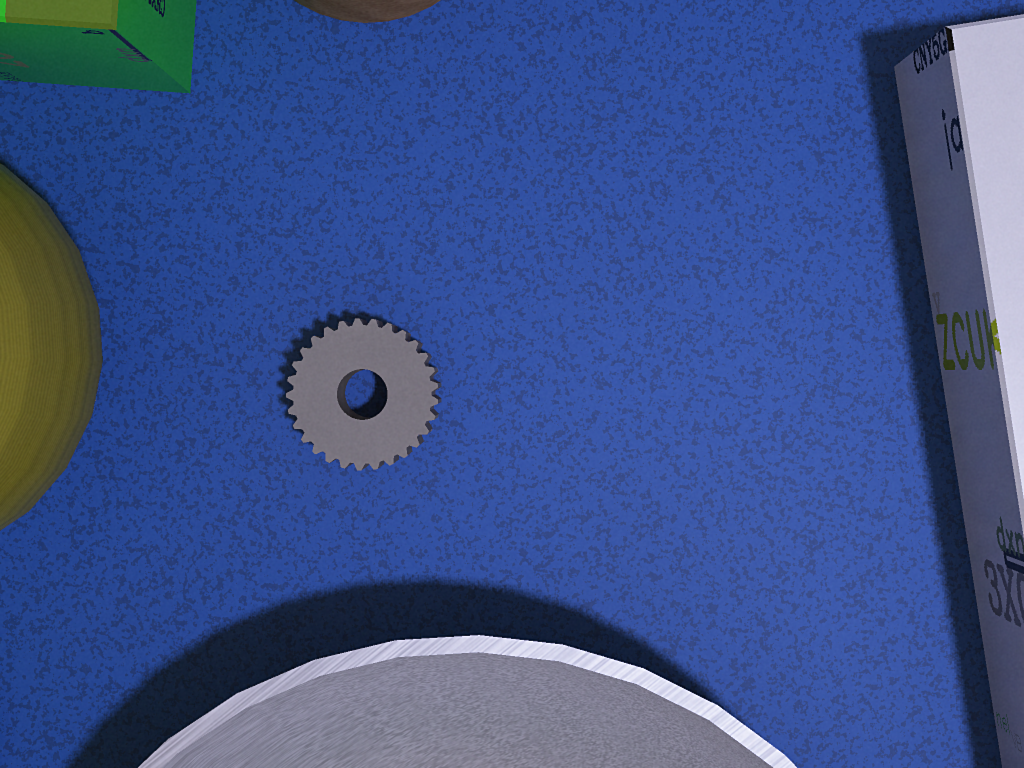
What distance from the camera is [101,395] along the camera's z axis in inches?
11.86

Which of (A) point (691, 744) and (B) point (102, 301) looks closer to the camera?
(A) point (691, 744)

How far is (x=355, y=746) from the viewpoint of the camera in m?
0.287

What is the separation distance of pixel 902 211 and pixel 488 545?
10.8 cm

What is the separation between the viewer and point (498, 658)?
0.867 feet

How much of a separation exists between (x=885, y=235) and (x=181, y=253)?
14.3cm

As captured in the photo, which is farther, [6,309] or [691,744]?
[691,744]

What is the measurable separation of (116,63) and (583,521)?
0.415 feet

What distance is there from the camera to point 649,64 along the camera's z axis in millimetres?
301

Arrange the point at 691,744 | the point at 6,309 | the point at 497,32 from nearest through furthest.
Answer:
the point at 6,309, the point at 691,744, the point at 497,32

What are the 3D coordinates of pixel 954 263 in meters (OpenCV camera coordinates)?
(0.084, -0.023, 0.281)

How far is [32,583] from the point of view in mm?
302

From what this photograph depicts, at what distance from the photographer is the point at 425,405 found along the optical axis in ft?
0.941

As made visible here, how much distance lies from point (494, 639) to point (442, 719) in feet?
0.107

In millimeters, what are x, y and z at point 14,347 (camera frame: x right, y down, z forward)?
(-81, -6, 242)

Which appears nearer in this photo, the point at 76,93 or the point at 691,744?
the point at 691,744

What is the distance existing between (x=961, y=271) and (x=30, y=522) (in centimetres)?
19.0

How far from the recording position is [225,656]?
0.990 ft

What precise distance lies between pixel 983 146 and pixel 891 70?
43 mm

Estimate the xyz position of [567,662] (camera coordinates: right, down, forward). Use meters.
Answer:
(0.010, 0.049, 0.262)

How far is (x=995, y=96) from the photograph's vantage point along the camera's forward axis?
264mm

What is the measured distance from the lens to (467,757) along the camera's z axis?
292 mm

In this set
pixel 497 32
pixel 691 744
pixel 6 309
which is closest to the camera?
pixel 6 309
